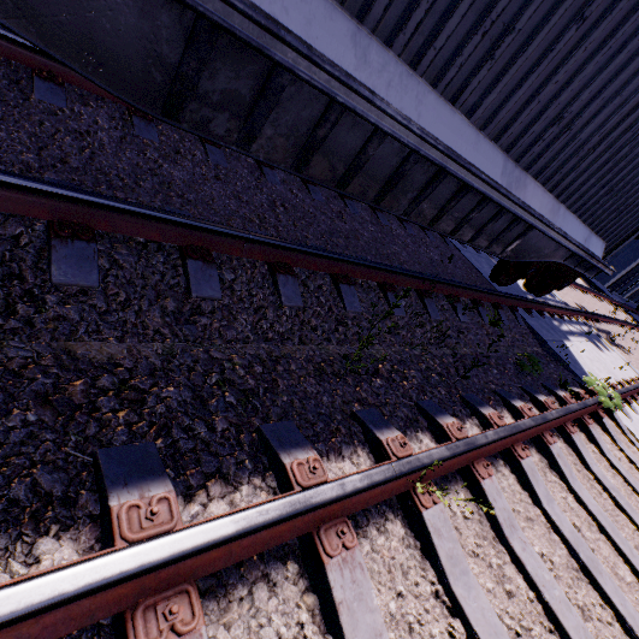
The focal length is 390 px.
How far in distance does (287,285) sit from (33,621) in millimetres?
2458

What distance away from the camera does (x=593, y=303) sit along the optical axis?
17.1 metres

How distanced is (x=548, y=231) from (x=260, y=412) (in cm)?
476

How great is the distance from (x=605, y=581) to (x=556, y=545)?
1.23 ft

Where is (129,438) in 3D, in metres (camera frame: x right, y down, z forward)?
(-0.83, 0.51, 1.67)

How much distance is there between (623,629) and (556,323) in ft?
22.6

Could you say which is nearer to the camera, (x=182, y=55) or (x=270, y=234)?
(x=182, y=55)

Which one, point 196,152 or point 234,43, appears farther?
point 196,152

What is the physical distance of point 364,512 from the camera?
2111mm

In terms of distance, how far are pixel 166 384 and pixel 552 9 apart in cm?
369

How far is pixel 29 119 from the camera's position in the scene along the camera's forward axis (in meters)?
2.77

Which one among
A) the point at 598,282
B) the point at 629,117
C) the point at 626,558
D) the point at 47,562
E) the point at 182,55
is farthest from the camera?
the point at 598,282

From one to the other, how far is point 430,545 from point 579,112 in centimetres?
422

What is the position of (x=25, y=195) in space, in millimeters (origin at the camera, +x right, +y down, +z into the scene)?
(-1597, -676, 2057)

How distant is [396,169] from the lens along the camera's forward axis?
3175mm

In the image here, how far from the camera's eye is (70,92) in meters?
3.38

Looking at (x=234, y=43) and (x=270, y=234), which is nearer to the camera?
(x=234, y=43)

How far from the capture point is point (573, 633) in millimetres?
2314

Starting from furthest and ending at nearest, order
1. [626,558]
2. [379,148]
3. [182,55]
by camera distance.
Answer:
[626,558], [379,148], [182,55]

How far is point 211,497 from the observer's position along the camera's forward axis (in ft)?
5.52

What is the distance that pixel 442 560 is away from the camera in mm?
2095

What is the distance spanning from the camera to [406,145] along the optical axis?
112 inches

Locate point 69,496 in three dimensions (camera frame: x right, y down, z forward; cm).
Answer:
(-91, 64, 141)
